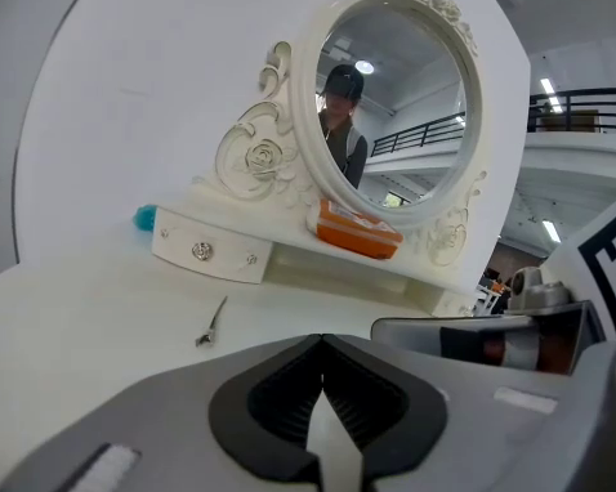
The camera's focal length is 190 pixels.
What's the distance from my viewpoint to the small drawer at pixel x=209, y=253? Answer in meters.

The camera is 0.247 m from the small drawer at pixel x=209, y=253.

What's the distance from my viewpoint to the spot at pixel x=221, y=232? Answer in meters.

The camera is 0.247 m from the spot at pixel x=221, y=232.

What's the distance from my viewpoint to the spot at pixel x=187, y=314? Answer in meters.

The camera is 0.181 m from the spot at pixel x=187, y=314.

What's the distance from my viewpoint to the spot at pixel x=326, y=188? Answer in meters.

The camera is 0.361 m from the spot at pixel x=326, y=188.

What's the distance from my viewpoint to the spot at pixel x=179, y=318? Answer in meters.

The camera is 0.172 m from the spot at pixel x=179, y=318.

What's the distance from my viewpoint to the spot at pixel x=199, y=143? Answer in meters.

The camera is 0.307 m from the spot at pixel x=199, y=143.

